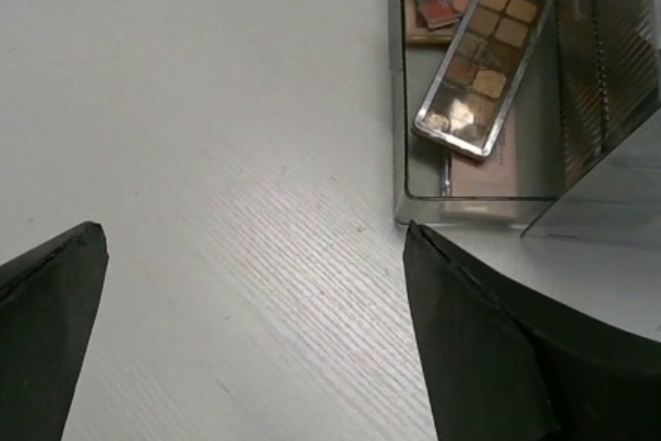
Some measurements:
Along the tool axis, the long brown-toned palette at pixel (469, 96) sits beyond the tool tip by 19.6cm.
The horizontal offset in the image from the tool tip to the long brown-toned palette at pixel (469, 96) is 12.8cm to the right.
